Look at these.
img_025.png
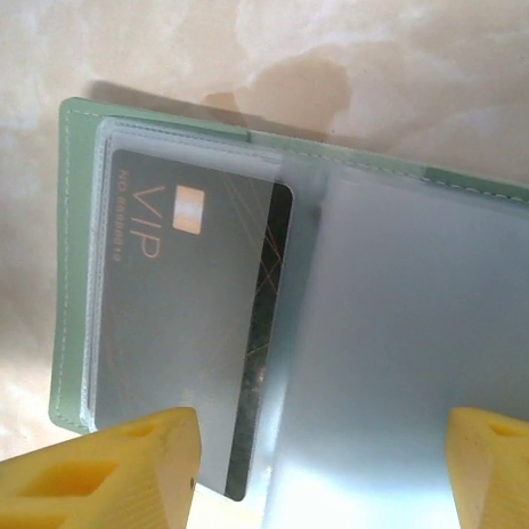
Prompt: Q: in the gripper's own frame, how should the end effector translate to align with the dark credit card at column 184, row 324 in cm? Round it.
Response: The alignment correction needed for the dark credit card at column 184, row 324 in the end effector's frame is 4 cm left and 1 cm up.

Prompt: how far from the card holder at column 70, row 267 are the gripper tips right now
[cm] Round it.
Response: Measured from the fingertips, the card holder at column 70, row 267 is 9 cm away.

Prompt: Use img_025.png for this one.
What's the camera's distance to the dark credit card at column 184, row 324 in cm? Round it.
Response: The distance between the lens and the dark credit card at column 184, row 324 is 12 cm.

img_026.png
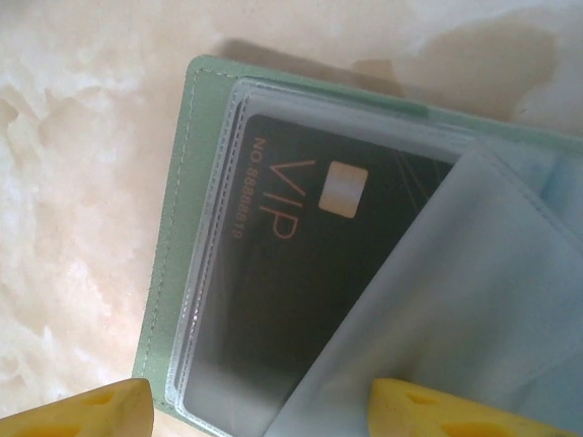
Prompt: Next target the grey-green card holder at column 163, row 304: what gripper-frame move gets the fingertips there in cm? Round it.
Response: The move that takes the tool tip to the grey-green card holder at column 163, row 304, in its own frame, is 3 cm left, 1 cm up and 3 cm forward.

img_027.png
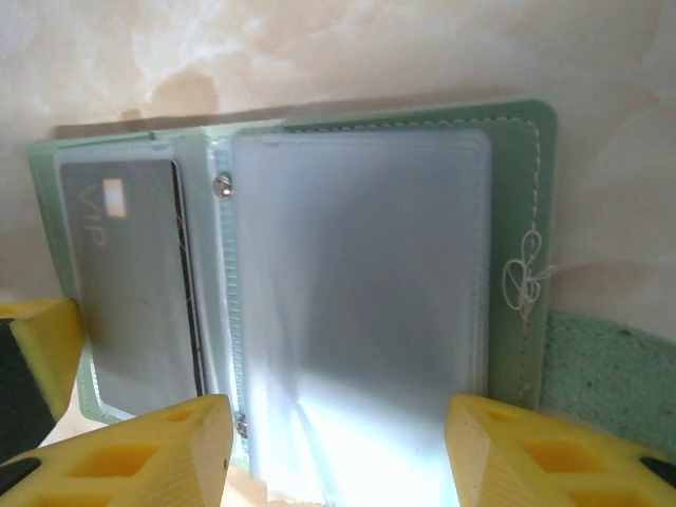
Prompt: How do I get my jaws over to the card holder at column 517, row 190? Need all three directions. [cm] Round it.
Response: Seen from the gripper's frame, the fingertips reach the card holder at column 517, row 190 by moving 4 cm right, 5 cm up and 1 cm forward.

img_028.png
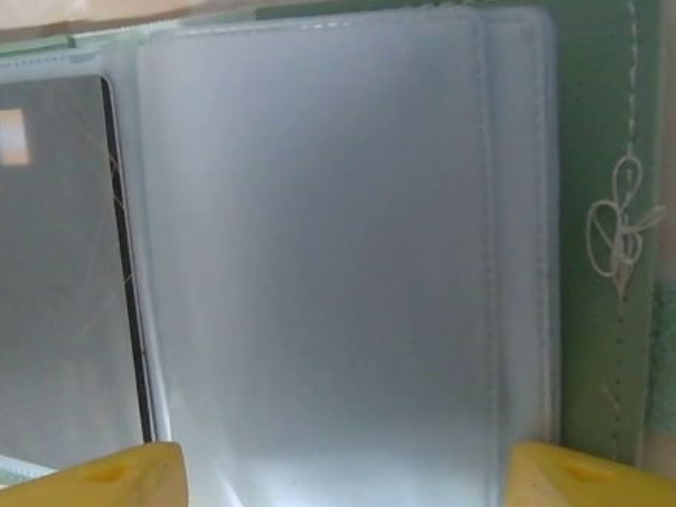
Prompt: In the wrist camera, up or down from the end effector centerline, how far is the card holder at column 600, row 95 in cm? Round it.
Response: On the wrist cam picture, the card holder at column 600, row 95 is away from where the fingers aim, vertically, by 5 cm up.

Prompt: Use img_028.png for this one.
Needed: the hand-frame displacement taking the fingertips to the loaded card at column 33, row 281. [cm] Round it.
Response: Expressed in the hand's own frame, the displacement to the loaded card at column 33, row 281 is 7 cm left, 1 cm up and 4 cm forward.

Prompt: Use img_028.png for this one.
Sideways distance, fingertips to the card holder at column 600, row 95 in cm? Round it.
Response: To line the gripper up with the card holder at column 600, row 95, it needs to move 3 cm right.

